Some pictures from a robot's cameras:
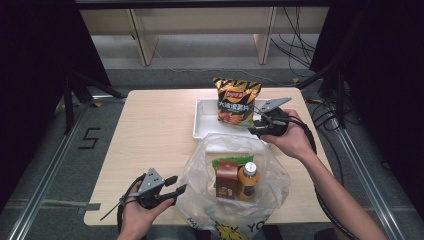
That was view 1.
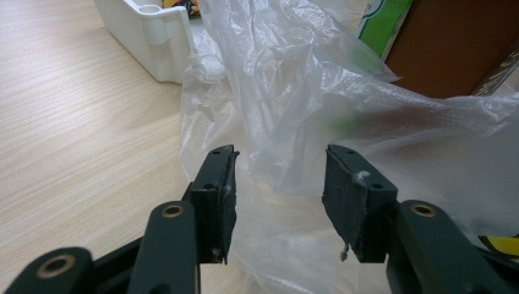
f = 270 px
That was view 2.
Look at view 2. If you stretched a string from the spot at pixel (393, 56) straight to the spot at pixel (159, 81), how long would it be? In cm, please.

21.4

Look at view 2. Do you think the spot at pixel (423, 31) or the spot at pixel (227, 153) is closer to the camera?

spot at pixel (227, 153)

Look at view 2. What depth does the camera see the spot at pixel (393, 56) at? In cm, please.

15.2

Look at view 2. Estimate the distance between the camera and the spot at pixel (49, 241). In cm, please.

16.2

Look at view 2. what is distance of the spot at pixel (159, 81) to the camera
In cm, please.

26.9

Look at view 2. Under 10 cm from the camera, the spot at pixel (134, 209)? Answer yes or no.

No

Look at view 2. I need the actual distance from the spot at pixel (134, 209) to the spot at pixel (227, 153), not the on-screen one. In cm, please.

11.8

